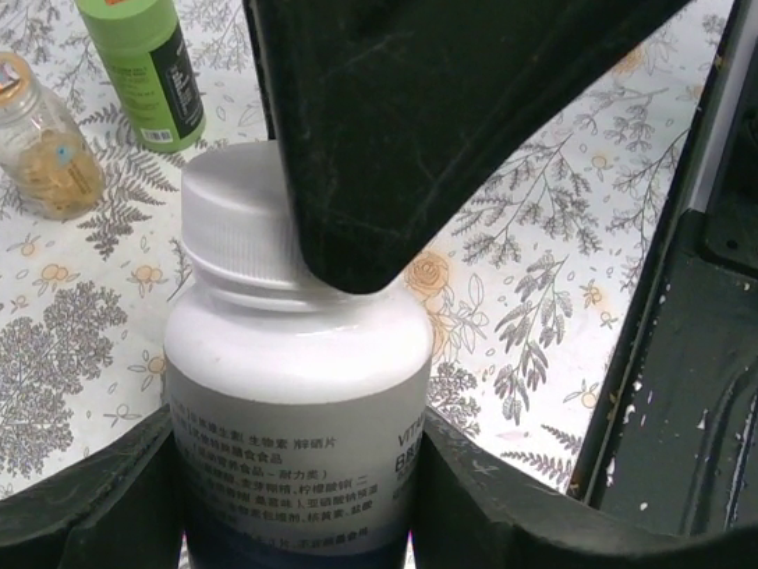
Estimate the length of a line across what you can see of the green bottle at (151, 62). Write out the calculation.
True size ≈ 4.8 cm
Edge pixels: (110, 82), (185, 47)
Size in the image = √((185 − 110)² + (82 − 47)²) = 83 px
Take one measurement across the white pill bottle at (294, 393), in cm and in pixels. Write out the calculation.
True size ≈ 4.6 cm
Edge pixels: (164, 379), (424, 407)
Size in the image = √((424 − 164)² + (407 − 379)²) = 262 px
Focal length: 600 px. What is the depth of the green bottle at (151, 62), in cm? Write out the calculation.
Depth = focal length × true size ÷ size in the image = 600 × 4.8 ÷ 83 = 34.7 cm
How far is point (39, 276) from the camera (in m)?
0.372
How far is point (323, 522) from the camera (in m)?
0.104
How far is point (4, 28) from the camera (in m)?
0.454
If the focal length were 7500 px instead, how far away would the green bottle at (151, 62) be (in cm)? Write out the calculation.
Depth = focal length × true size ÷ size in the image = 7500 × 4.8 ÷ 83 = 433.7 cm
